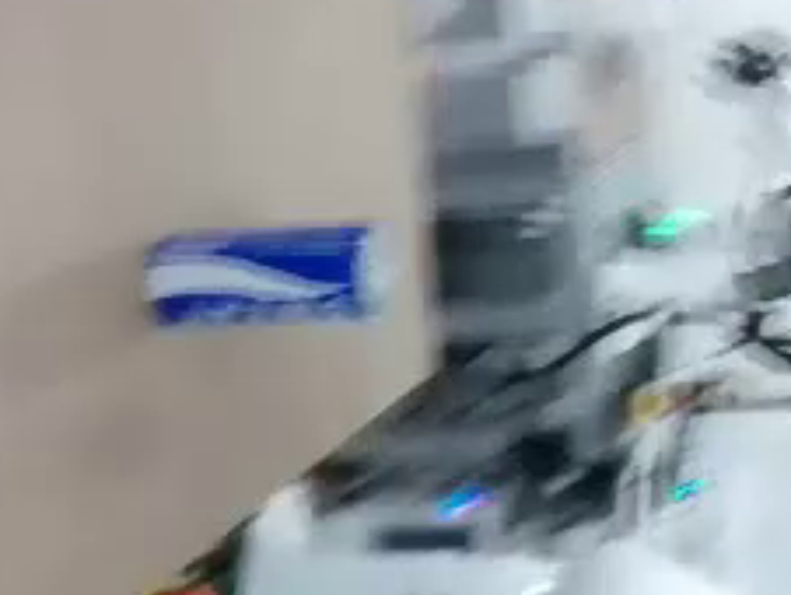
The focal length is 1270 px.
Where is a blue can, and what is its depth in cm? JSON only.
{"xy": [204, 274], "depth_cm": 68.0}
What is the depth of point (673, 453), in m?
3.176
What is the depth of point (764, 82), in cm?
251.2
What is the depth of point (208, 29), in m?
0.737
